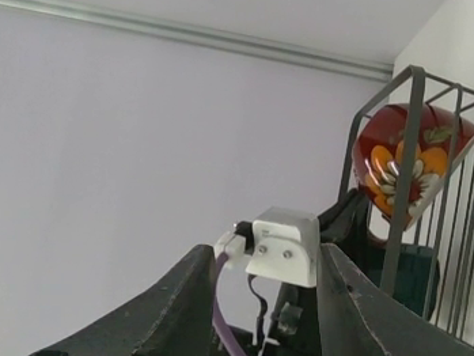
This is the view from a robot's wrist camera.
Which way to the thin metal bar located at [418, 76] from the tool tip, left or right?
right
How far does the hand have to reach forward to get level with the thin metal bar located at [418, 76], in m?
approximately 0.231 m
